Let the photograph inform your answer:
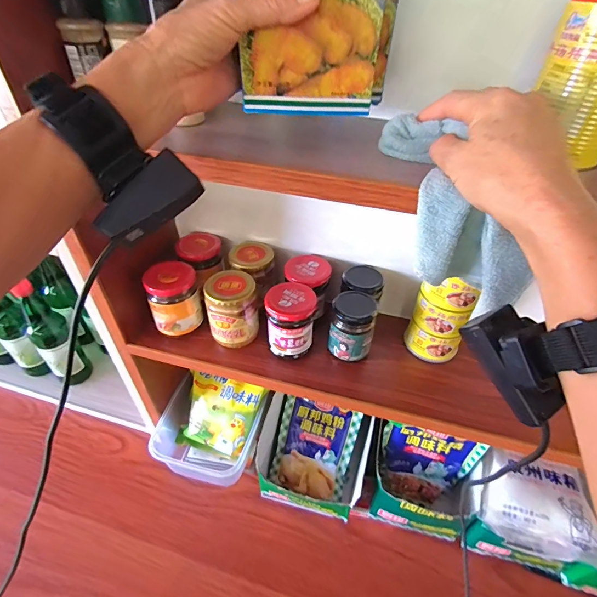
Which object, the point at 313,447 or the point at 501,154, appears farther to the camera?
the point at 313,447

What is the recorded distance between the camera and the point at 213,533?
589mm

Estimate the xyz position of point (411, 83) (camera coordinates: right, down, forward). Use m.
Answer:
(0.115, -0.217, 0.366)

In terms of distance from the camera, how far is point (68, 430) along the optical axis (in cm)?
70.7

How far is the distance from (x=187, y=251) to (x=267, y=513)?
1.497 feet

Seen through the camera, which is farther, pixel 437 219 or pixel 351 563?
pixel 351 563

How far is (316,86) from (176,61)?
108 mm

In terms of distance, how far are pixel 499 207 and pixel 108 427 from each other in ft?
2.578

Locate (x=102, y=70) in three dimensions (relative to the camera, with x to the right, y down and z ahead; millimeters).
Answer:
(-118, -137, 224)

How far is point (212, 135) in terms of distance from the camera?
0.376m

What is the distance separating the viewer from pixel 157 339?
51.4cm

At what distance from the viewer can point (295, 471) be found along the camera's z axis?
1.993 ft

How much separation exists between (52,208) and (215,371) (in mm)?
335

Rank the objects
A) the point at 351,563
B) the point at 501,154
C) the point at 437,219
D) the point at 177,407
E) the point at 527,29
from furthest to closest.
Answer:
the point at 177,407, the point at 351,563, the point at 527,29, the point at 437,219, the point at 501,154

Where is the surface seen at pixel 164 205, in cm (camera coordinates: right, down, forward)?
(-8.9, -6.1, 24.3)

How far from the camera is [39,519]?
571mm

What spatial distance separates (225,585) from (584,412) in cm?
57.1

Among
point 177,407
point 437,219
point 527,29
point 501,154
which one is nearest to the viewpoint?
point 501,154

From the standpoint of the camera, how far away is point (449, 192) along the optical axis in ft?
0.812

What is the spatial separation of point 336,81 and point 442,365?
37.3 centimetres

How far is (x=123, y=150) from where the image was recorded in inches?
9.27

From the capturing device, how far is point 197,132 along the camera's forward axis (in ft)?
1.210

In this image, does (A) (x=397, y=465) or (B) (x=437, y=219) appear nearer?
(B) (x=437, y=219)
